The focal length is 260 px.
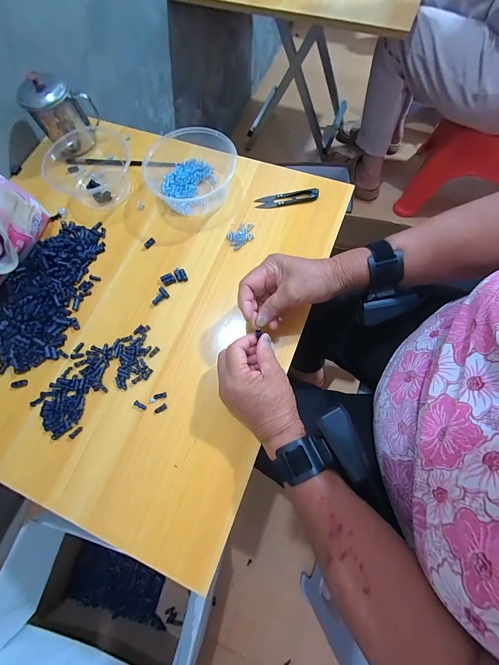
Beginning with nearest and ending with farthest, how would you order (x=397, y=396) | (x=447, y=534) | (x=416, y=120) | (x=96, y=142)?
(x=447, y=534) → (x=397, y=396) → (x=96, y=142) → (x=416, y=120)

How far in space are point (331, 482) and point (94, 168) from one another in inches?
23.96

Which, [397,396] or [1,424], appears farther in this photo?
[1,424]

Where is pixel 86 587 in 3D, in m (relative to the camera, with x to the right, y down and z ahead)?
(-0.450, 0.704, 0.710)

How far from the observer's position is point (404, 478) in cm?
25.6

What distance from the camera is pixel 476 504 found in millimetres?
164

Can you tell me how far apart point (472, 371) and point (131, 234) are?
0.471m

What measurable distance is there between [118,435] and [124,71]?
2.601ft

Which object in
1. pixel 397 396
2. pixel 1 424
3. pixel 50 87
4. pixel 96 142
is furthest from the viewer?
pixel 96 142

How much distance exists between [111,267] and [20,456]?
281 mm

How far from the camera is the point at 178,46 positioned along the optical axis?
0.744 m

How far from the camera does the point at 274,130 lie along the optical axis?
3.462 ft

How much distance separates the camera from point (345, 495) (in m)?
0.241

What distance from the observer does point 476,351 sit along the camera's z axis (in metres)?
0.207

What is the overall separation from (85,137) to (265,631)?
1185mm

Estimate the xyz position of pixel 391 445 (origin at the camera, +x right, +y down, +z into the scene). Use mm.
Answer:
(151, 120, 273)

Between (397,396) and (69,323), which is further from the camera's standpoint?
(69,323)

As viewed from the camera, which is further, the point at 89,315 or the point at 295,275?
the point at 89,315

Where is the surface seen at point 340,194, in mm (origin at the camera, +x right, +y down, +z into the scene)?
(151, -228, 426)

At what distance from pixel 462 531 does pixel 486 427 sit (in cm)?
7.5

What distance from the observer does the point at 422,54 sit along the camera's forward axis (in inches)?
25.35

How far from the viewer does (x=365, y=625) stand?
0.613 feet

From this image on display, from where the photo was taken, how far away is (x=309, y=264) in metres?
0.301
